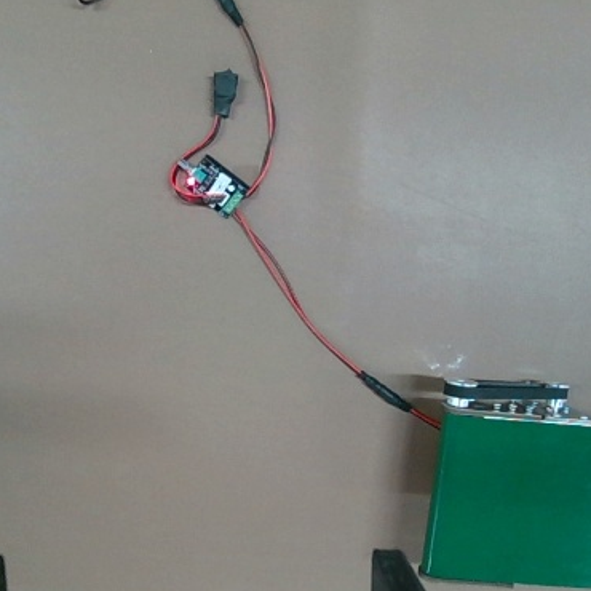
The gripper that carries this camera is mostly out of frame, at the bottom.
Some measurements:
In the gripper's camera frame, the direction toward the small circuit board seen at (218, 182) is up.
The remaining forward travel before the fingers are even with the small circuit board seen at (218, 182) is 397 millimetres.
